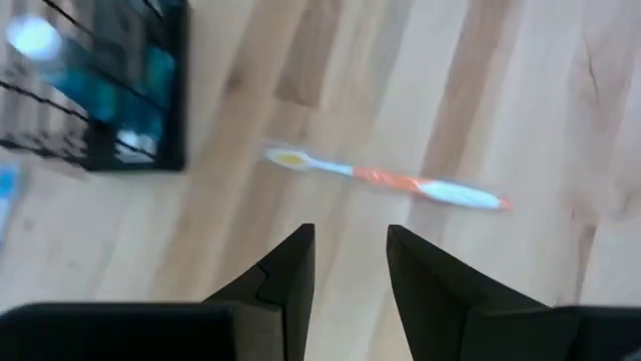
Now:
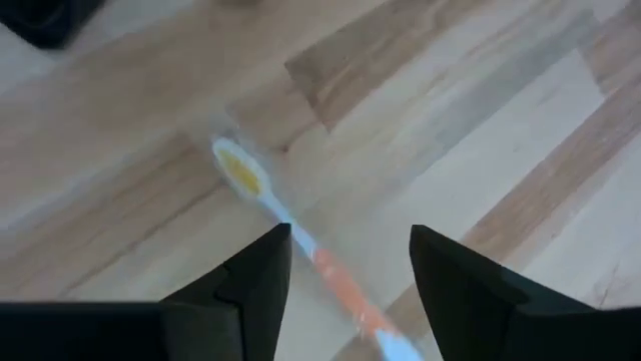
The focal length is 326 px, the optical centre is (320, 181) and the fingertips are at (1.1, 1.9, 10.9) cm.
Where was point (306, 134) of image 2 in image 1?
[310, 119]
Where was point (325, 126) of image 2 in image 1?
[315, 108]
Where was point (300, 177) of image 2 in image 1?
[321, 141]
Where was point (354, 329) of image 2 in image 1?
[407, 194]
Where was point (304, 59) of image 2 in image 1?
[281, 84]
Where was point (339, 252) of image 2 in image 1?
[369, 161]
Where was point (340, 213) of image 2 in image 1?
[354, 143]
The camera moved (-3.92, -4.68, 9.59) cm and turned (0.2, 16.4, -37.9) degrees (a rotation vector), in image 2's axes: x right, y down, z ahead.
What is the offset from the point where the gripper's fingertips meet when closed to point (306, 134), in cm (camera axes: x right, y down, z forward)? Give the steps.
Same point in image 1: (310, 119)
Lens distortion: small
Without the rotation = (310, 119) rotated by (-0.2, -16.4, 37.9) degrees = (263, 95)
Shift in x = 263 - 306 = -43 px
Pixels from centre = 263 - 320 = -57 px
Depth = (focal length * move right - pixels from centre * move ahead) / shift = (326 * (-3.92) - (-57) * 9.59) / (-43) = (-1277.92 - (-546.63)) / (-43) = -731.29 / (-43) = 17.0 cm
Right of the camera = (x - centre x) * depth / focal length = (306 - 320) * 17.0 / 326 = -0.7 cm
Down from the camera = (y - centre y) * depth / focal length = (134 - 181) * 17.0 / 326 = -2.5 cm
From the fingertips = (right, down, depth) - fingertips = (-0.7, -2.5, 17.0) - (1.1, 1.9, 10.9) = (-1.8, -4.4, 6.1) cm
Between the fingers? no
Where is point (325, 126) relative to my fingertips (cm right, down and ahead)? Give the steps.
Same point in image 1: (315, 108)
Lens distortion: small
Without the rotation = (315, 108) rotated by (-0.2, -16.4, 37.9) degrees = (274, 90)
Shift in x = 274 - 325 = -51 px
Pixels from centre = 274 - 320 = -46 px
Depth = (focal length * move right - pixels from centre * move ahead) / shift = (326 * (-3.92) - (-46) * 9.59) / (-51) = (-1277.92 - (-441.14)) / (-51) = -836.78 / (-51) = 16.4 cm
Right of the camera = (x - centre x) * depth / focal length = (325 - 320) * 16.4 / 326 = 0.3 cm
Down from the camera = (y - centre y) * depth / focal length = (126 - 181) * 16.4 / 326 = -2.8 cm
From the fingertips = (right, down, depth) - fingertips = (0.3, -2.8, 16.4) - (1.1, 1.9, 10.9) = (-0.8, -4.7, 5.5) cm
Between the fingers? no
